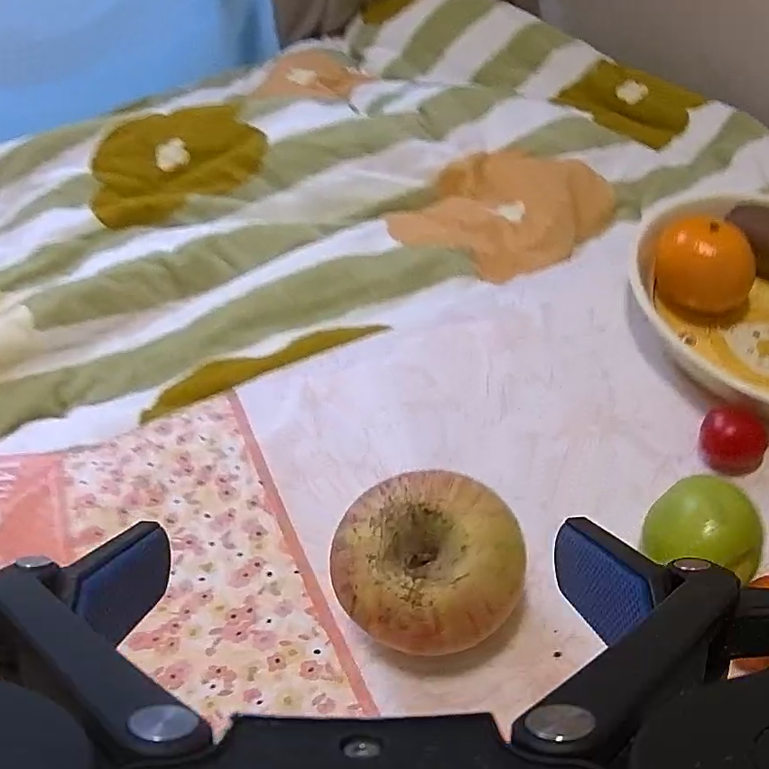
Q: The russet apple at (426, 555): which way does the orange at (701, 254) have to move to get there, right or left?
A. left B. right
A: A. left
Q: Which way should someone move the green apple at (707, 518) so it appears centred left-to-right in the photo, with the camera unchanged?
A. right B. left
A: B. left
Q: Is the orange at (701, 254) located up or down from the russet apple at (426, 555), as seen in the picture?
A. down B. up
A: B. up
Q: Does the width of the russet apple at (426, 555) fall short of 3.3 cm?
A. Yes B. No
A: B. No
Q: To get the green apple at (707, 518) onto the orange at (701, 254), is the required image direction down or up?
A. down B. up
A: B. up
Q: When the russet apple at (426, 555) is moved over to the orange at (701, 254), does it end up farther from the camera or closer to it?
A. closer B. farther
A: B. farther
Q: With the orange at (701, 254) as the destination, does the green apple at (707, 518) travel closer to the camera or farther from the camera?
A. farther B. closer
A: A. farther
